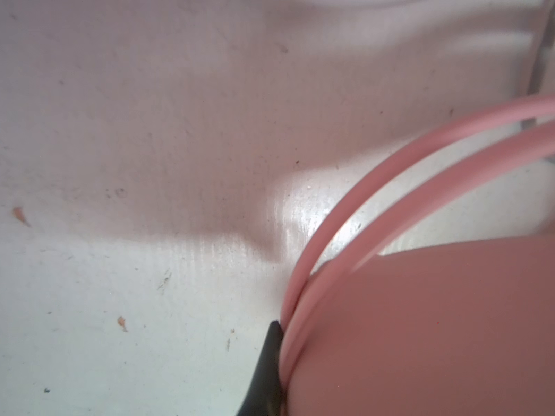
From this vantage point, how far off is pixel x=22, y=229?
1. 20.3 cm
2. 4.7 cm
3. 42.2 cm
4. 9.7 cm

4

From the camera, how far is pixel x=243, y=84?
1. 21.5 cm
2. 5.0 cm
3. 13.2 cm
4. 8.1 cm

4

Which is closer to where the photo was taken from, pixel x=41, y=356 or pixel x=495, y=41?
1. pixel x=495, y=41
2. pixel x=41, y=356

1

Distance, pixel x=505, y=32 to pixel x=515, y=54?

1.0 cm.

